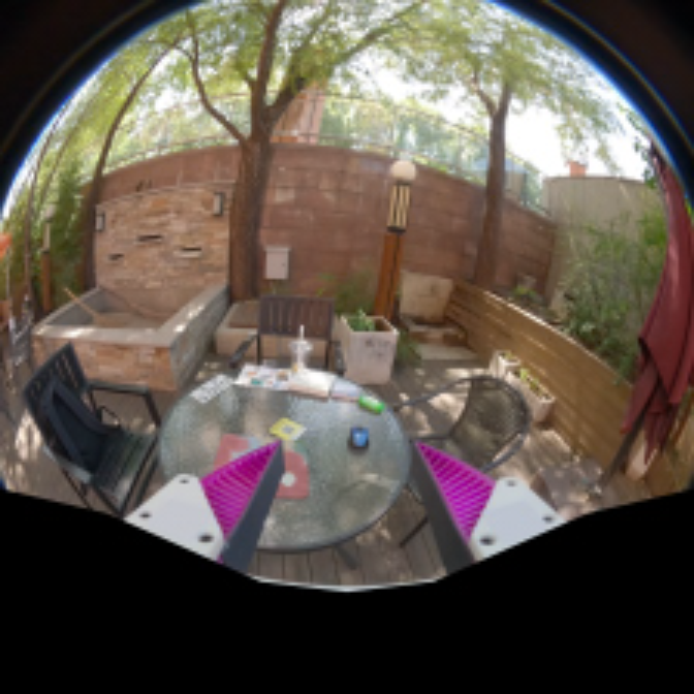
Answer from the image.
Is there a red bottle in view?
No
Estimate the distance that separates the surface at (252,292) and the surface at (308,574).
Roughly 3.45m in a straight line.
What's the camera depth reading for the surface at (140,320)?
3.04m or so.
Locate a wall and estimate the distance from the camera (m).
(311,224), 3.44m
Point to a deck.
(373,543)
